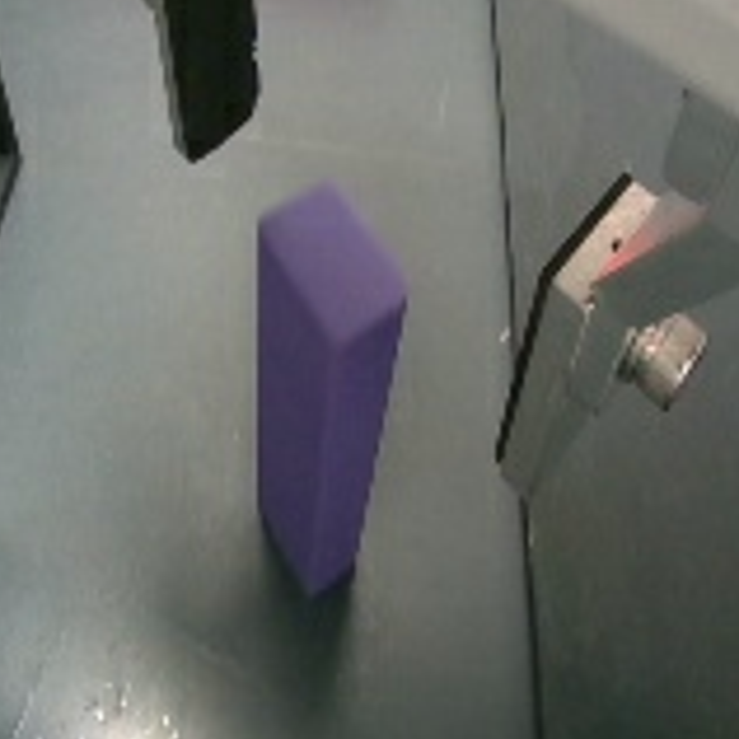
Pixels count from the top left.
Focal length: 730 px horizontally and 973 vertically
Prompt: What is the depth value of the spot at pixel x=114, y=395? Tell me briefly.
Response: 256 millimetres, roughly.

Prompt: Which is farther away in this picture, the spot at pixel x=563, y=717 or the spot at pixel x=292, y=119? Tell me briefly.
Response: The farther one is the spot at pixel x=292, y=119.

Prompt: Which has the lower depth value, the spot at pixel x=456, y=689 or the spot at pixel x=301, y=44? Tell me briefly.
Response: The spot at pixel x=456, y=689 is nearer the lens.

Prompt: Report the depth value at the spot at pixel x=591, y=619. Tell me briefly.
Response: About 216 millimetres.

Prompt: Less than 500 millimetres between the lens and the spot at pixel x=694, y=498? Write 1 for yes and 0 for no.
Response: 1

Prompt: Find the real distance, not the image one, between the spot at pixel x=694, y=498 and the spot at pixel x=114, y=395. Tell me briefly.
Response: I get 189 millimetres.

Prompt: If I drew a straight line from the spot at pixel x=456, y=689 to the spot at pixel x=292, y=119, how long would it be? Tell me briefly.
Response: Somewhere around 203 millimetres.

